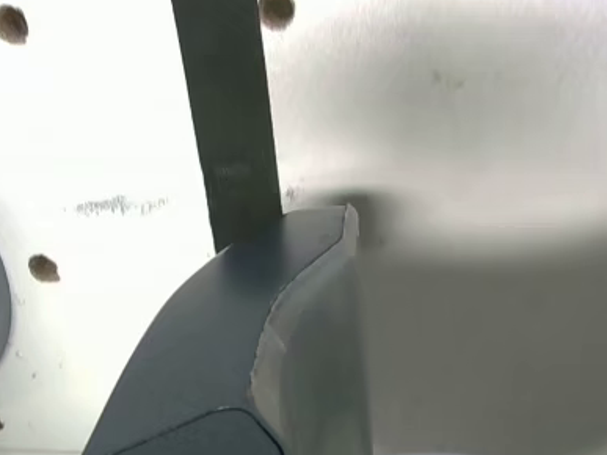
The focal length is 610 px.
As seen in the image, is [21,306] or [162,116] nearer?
[162,116]

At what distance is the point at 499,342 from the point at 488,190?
0.05 m

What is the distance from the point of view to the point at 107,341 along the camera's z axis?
19.0cm

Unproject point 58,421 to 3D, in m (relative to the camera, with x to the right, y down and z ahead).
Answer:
(-0.082, 0.065, 0.207)

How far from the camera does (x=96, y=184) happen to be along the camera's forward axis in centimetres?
16.8

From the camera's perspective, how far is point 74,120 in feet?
0.53

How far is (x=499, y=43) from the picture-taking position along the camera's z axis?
139 mm

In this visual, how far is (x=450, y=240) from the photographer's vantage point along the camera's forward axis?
0.16 meters

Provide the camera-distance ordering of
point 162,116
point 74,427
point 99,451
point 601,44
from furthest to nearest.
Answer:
point 74,427 > point 162,116 > point 601,44 > point 99,451

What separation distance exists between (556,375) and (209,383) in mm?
131

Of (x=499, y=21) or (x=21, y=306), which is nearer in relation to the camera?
(x=499, y=21)

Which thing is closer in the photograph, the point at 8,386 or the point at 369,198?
the point at 369,198

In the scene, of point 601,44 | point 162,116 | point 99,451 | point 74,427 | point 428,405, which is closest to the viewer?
point 99,451

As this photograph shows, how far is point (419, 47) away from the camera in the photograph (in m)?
0.14

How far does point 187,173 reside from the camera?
163 mm

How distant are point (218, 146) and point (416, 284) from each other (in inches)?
2.54

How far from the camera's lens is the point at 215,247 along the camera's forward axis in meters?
0.17

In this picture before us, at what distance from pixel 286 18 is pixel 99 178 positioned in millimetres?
65

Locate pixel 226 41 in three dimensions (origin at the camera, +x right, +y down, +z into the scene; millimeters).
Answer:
(-18, -43, 148)

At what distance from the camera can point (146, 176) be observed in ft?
0.54

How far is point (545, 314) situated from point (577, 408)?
0.04m

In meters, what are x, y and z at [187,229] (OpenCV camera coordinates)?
(-0.031, 0.001, 0.170)
